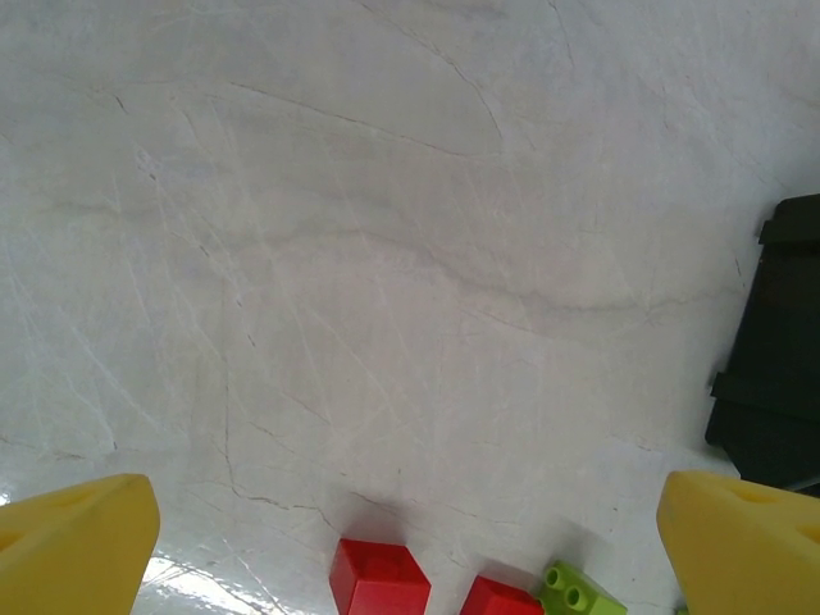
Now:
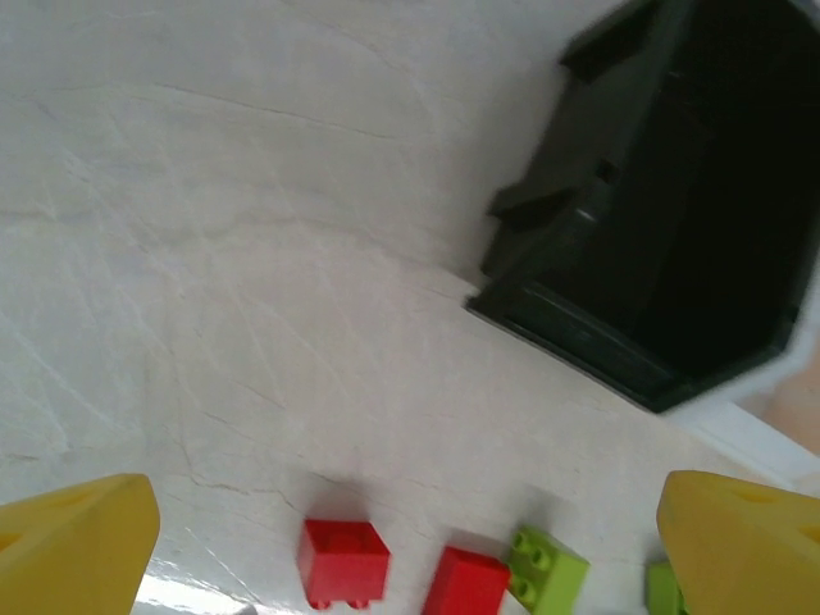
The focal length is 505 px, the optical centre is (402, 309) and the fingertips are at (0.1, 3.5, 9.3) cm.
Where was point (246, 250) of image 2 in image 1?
[307, 260]
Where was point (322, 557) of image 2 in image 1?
[360, 583]
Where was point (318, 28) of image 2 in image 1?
[397, 37]
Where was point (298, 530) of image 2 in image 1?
[334, 549]
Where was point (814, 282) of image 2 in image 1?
out of view
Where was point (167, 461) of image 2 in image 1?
[209, 470]
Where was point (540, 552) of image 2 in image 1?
[577, 592]
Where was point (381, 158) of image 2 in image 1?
[449, 175]
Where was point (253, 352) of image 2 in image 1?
[304, 365]
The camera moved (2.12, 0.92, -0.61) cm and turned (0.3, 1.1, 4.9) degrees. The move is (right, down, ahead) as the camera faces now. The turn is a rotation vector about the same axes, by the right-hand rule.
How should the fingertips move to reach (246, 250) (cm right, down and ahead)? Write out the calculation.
Same point in image 1: (307, 260)
Lens distortion: small
Corrected for the turn = (307, 260) rotated by (-0.3, -1.1, -4.9) degrees = (293, 271)
Parallax in x = 293 - 246 = 47 px
Pixels from centre = 293 - 402 = -109 px
Depth = (focal length * move right - pixels from centre * move ahead) / parallax = (505 * 2.12 - (-109) * (-0.61)) / 47 = (1070.6 - 66.49) / 47 = 1004.11 / 47 = 21.4 cm
Right of the camera = (x - centre x) * depth / focal length = (246 - 402) * 21.4 / 505 = -6.6 cm
Down from the camera = (y - centre y) * depth / focal length = (250 - 309) * 21.4 / 505 = -2.5 cm
From the fingertips = (right, down, depth) - fingertips = (-6.6, -2.5, 21.4) - (0.1, 3.5, 9.3) = (-6.7, -6.0, 12.1) cm
Between the fingers? no
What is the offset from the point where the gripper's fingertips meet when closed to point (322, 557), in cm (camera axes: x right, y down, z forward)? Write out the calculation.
Same point in image 1: (360, 583)
Lens distortion: small
Corrected for the turn = (360, 583) rotated by (-0.3, -1.1, -4.9) degrees = (374, 590)
Parallax in x = 374 - 322 = 52 px
Pixels from centre = 374 - 402 = -28 px
Depth = (focal length * move right - pixels from centre * move ahead) / parallax = (505 * 2.12 - (-28) * (-0.61)) / 52 = (1070.6 - 17.08) / 52 = 1053.52 / 52 = 20.3 cm
Right of the camera: about -3.2 cm
Down from the camera: about 10.2 cm
From the fingertips = (right, down, depth) - fingertips = (-3.2, 10.2, 20.3) - (0.1, 3.5, 9.3) = (-3.3, 6.7, 11.0) cm
Between the fingers? no
